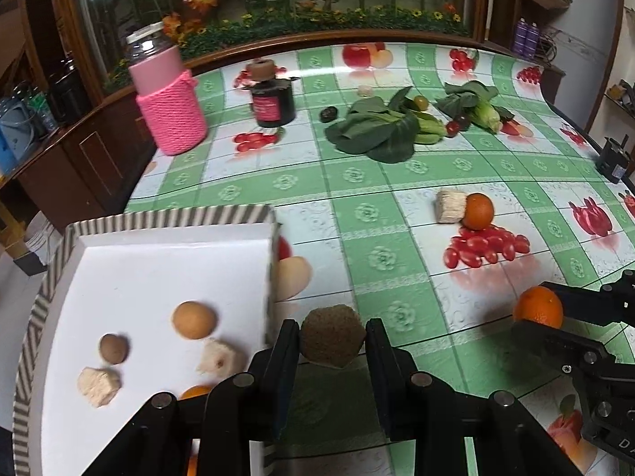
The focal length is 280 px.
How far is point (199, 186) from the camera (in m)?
0.276
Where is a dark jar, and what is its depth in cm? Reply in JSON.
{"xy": [273, 104], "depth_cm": 31.2}
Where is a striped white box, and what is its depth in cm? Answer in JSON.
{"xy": [155, 271], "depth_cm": 20.1}
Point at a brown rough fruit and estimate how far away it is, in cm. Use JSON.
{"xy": [330, 335], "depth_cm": 11.0}
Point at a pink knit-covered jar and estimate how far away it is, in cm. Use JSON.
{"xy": [169, 99], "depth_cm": 25.7}
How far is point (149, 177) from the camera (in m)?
0.298
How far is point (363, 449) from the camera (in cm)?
13.2
